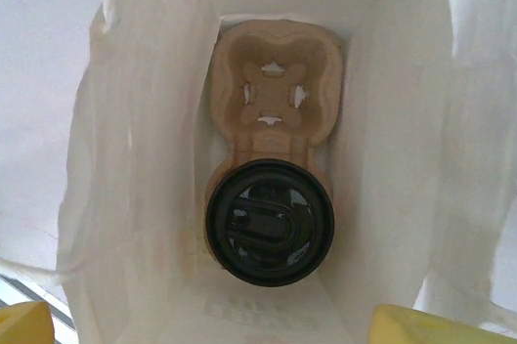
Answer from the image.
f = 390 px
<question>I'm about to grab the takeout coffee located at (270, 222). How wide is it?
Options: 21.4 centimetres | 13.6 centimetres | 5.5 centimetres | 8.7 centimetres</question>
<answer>8.7 centimetres</answer>
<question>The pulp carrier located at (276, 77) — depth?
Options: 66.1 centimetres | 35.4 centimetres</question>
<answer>35.4 centimetres</answer>
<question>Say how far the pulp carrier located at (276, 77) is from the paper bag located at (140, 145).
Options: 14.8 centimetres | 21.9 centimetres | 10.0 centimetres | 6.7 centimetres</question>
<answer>21.9 centimetres</answer>
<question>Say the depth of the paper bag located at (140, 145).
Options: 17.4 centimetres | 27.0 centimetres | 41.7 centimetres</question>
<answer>17.4 centimetres</answer>
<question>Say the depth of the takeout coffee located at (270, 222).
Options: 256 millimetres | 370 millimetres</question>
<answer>256 millimetres</answer>
